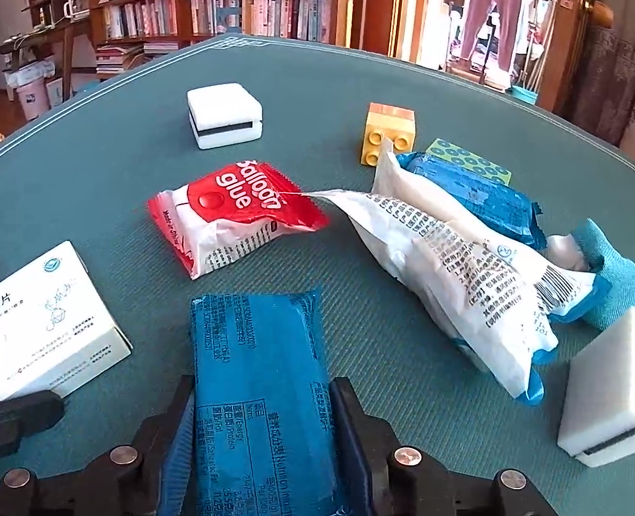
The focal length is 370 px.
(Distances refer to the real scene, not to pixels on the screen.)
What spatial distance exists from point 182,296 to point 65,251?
0.059m

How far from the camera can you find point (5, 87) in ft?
8.332

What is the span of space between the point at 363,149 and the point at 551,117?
350mm

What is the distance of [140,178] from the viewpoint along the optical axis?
0.712 feet

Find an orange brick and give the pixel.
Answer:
(388,133)

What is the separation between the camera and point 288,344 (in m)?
0.114

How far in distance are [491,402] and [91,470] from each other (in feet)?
0.459

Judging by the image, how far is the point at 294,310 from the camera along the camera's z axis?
0.124 metres

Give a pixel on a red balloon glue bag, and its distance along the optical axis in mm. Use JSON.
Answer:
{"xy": [233, 220], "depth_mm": 152}

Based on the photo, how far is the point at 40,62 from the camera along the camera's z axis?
79.91 inches

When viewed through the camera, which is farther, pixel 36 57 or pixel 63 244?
pixel 36 57

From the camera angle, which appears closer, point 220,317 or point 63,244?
point 220,317

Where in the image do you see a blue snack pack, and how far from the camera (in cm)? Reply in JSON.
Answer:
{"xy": [263, 411], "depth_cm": 9.7}

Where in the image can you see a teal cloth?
(621, 274)

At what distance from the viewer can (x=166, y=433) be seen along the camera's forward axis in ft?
0.258

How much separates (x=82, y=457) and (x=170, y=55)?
526mm

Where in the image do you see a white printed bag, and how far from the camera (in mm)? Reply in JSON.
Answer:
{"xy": [454, 262], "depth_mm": 130}

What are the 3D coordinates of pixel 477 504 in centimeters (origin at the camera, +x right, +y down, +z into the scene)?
(3.9, 5.4, 6.4)

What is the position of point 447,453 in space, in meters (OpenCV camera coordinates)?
(0.050, 0.069, 0.114)

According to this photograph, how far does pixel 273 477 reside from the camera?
0.277 ft

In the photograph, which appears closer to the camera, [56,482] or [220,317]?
[56,482]

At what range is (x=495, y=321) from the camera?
0.112m
